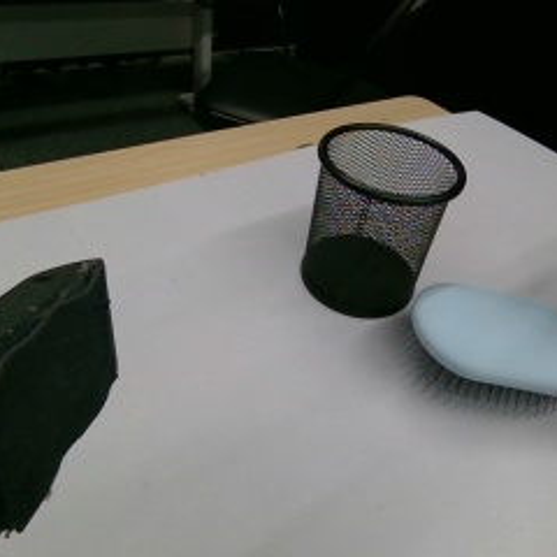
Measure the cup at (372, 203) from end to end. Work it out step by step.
Actual span ≈ 12.8 cm
Endpoints: (325, 306), (407, 131)
Span in the image = √((407 - 325)² + (306 - 131)²) = 193 px
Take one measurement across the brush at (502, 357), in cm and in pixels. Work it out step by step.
Actual span ≈ 7.0 cm
Endpoints: (491, 406), (516, 298)
Span in the image = √((516 - 491)² + (406 - 298)²) = 111 px
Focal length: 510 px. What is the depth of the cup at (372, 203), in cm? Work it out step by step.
Distance from the camera = focal length · actual span / span in the image = 510 · 12.8 / 193 = 33.8 cm
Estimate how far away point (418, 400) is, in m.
0.297
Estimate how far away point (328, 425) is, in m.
0.275
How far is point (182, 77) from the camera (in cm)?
206.8
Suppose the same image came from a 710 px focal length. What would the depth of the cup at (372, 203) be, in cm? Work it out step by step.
Distance from the camera = focal length · actual span / span in the image = 710 · 12.8 / 193 = 47.1 cm
